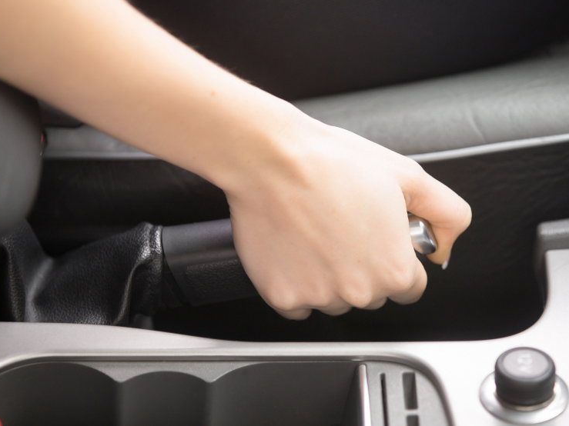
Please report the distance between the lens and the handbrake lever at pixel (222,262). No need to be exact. Around 0.53 metres
